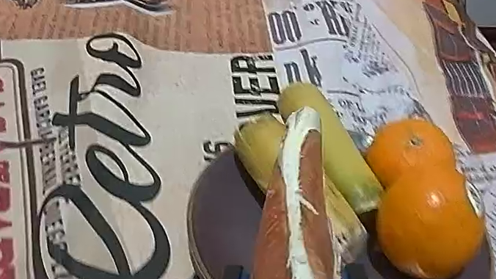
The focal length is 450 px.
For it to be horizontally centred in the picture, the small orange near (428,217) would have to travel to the left.
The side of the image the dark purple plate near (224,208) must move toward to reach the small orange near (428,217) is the right.
